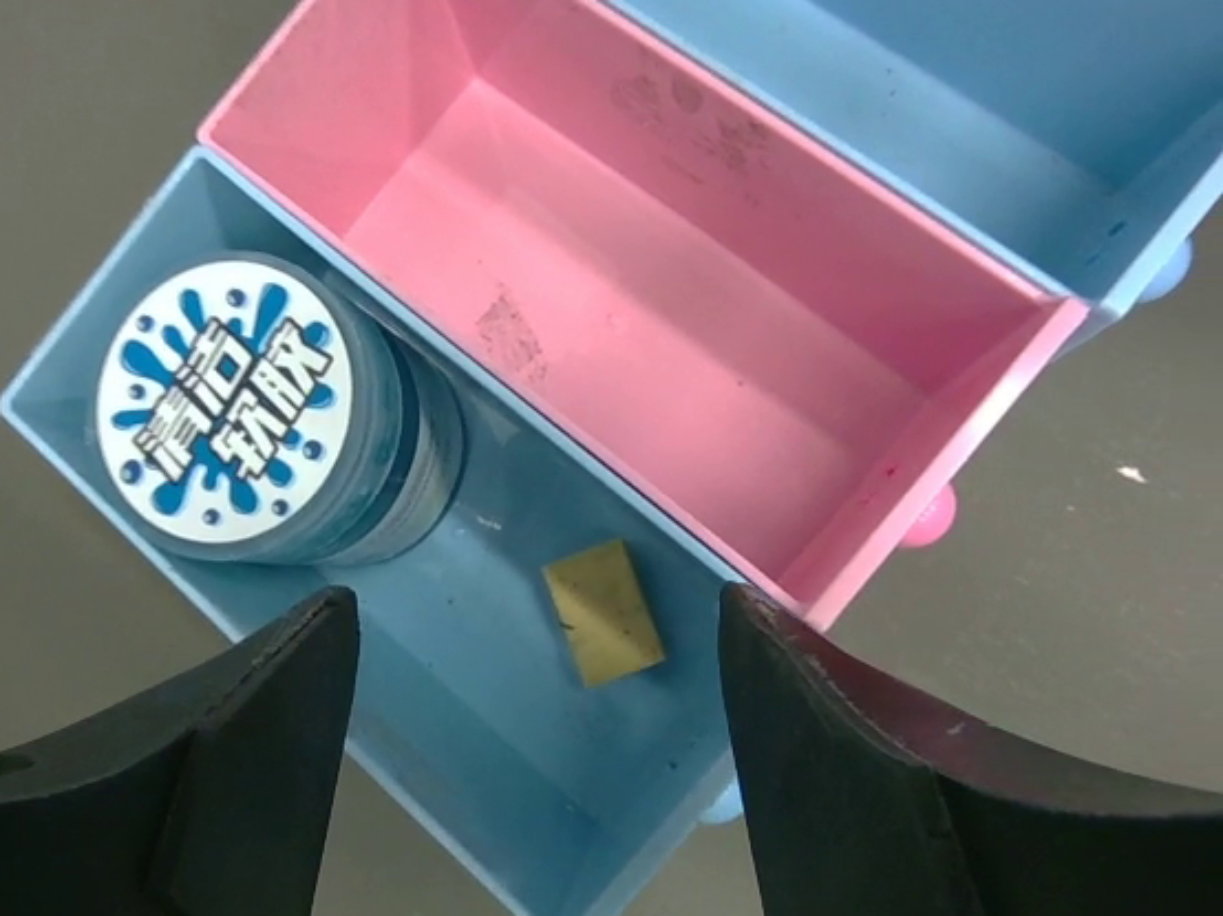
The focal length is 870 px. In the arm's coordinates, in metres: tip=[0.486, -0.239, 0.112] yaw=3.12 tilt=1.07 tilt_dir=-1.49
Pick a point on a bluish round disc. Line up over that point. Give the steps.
Bluish round disc: pixel (241, 407)
Going straight down, the gripper lands at: (587, 624)
Error right in the picture ≈ -0.062 m
Error up in the picture ≈ 0.042 m
Picture right, in the arm's axes = (cos(yaw), sin(yaw)) = (cos(3.12), sin(3.12)) = (-1.000, 0.022)
Picture up, in the arm's axes = (-sin(yaw), cos(yaw)) = (-0.022, -1.000)
Move = error right × picture right + error up × picture up = -0.062 × (-1.000, 0.022) + 0.042 × (-0.022, -1.000) = (0.061, -0.043) m
New position = tip + move = (0.486, -0.239) + (0.061, -0.043) = (0.547, -0.282) m
Length of the move = √(0.061² + (-0.043)²) = 0.075 m
Lined up to begin with (within 0.02 m)? 0.075 ≥ 0.02, so no
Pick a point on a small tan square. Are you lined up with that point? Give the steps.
Small tan square: pixel (601, 612)
Going straight down, the gripper lands at: (587, 624)
Error right in the picture ≈ 0.004 m
Error up in the picture ≈ 0.003 m
Picture right, in the arm's axes = (cos(yaw), sin(yaw)) = (cos(3.12), sin(3.12)) = (-1.000, 0.022)
Picture up, in the arm's axes = (-sin(yaw), cos(yaw)) = (-0.022, -1.000)
Move = error right × picture right + error up × picture up = 0.004 × (-1.000, 0.022) + 0.003 × (-0.022, -1.000) = (-0.004, -0.003) m
New position = tip + move = (0.486, -0.239) + (-0.004, -0.003) = (0.482, -0.242) m
Length of the move = √((-0.004)² + (-0.003)²) = 0.005 m
Lined up (within 0.02 m)? 0.005 < 0.02, so yes
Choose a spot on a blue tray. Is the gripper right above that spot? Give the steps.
Blue tray: pixel (71, 418)
Going straight down, the gripper lands at: (587, 624)
Error right in the picture ≈ -0.111 m
Error up in the picture ≈ 0.046 m
Picture right, in the arm's axes = (cos(yaw), sin(yaw)) = (cos(3.12), sin(3.12)) = (-1.000, 0.022)
Picture up, in the arm's axes = (-sin(yaw), cos(yaw)) = (-0.022, -1.000)
Move = error right × picture right + error up × picture up = -0.111 × (-1.000, 0.022) + 0.046 × (-0.022, -1.000) = (0.110, -0.048) m
New position = tip + move = (0.486, -0.239) + (0.110, -0.048) = (0.596, -0.287) m
Length of the move = √(0.110² + (-0.048)²) = 0.120 m
Lined up (within 0.02 m)? 0.120 ≥ 0.02, so no
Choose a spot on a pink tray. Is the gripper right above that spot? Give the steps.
Pink tray: pixel (694, 296)
Going straight down, the gripper lands at: (587, 624)
Error right in the picture ≈ 0.029 m
Error up in the picture ≈ 0.089 m
Picture right, in the arm's axes = (cos(yaw), sin(yaw)) = (cos(3.12), sin(3.12)) = (-1.000, 0.022)
Picture up, in the arm's axes = (-sin(yaw), cos(yaw)) = (-0.022, -1.000)
Move = error right × picture right + error up × picture up = 0.029 × (-1.000, 0.022) + 0.089 × (-0.022, -1.000) = (-0.031, -0.088) m
New position = tip + move = (0.486, -0.239) + (-0.031, -0.088) = (0.455, -0.327) m
Length of the move = √((-0.031)² + (-0.088)²) = 0.093 m
Lined up (within 0.02 m)? 0.093 ≥ 0.02, so no
